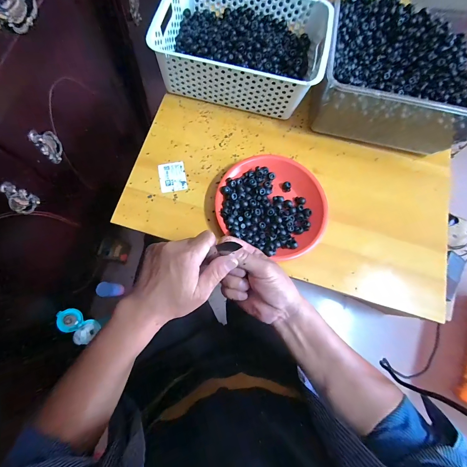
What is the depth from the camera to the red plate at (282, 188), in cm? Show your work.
Edge pixels: (214, 207), (327, 207)
True size across the line of sight ~ 20.4 cm
Size in pixels = 327 - 214 = 113 px
Focal length ~ 260 px
Distance = focal length * true size / size in pixels = 260 * 20.4 / 113 = 46.9 cm
